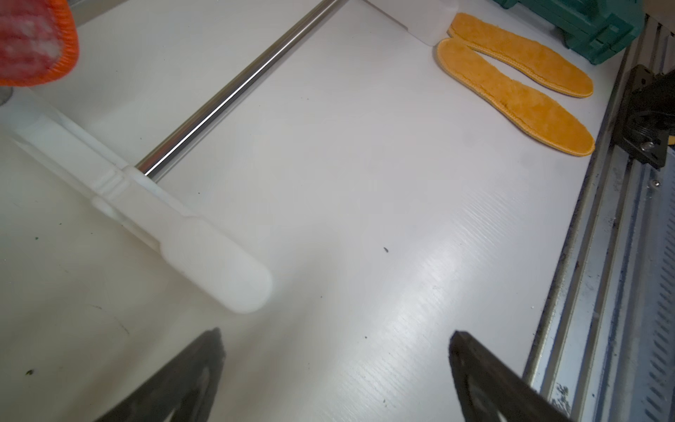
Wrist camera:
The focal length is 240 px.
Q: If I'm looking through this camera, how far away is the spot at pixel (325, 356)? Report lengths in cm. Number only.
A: 17.7
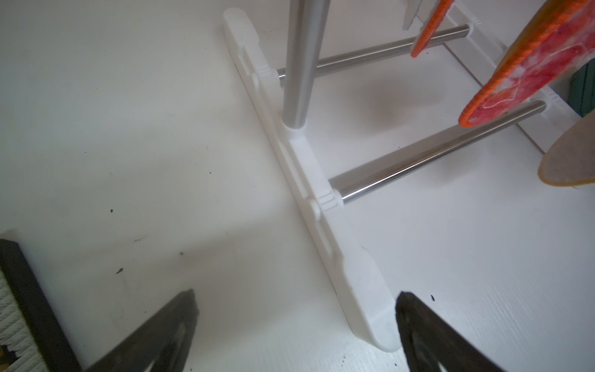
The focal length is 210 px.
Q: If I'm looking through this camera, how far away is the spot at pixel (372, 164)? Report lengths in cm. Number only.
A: 25.8
